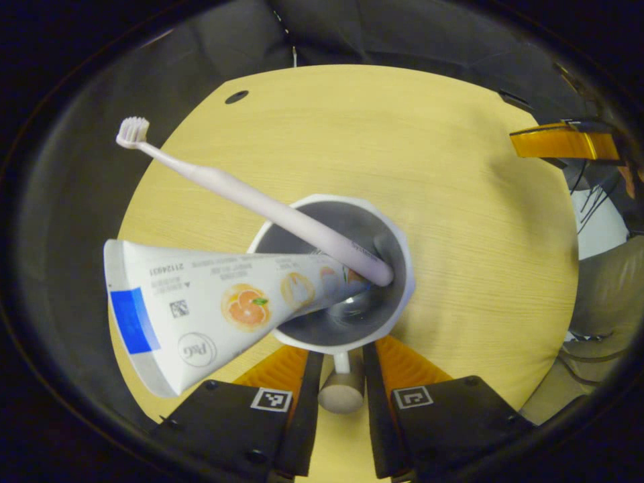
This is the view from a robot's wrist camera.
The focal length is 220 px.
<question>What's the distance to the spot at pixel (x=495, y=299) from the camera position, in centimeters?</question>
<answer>It's roughly 14.9 centimeters from the lens.</answer>
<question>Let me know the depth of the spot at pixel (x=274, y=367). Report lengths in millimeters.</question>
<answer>It's about 84 millimeters away.</answer>
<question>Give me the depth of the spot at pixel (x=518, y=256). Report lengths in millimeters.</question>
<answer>Depth: 153 millimeters.</answer>
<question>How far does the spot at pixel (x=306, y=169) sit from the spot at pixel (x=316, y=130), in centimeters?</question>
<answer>Looks like 7.2 centimeters.</answer>
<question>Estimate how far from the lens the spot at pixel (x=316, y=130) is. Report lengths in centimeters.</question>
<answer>Roughly 24.1 centimeters.</answer>
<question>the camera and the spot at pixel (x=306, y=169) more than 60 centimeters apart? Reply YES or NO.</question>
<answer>NO</answer>
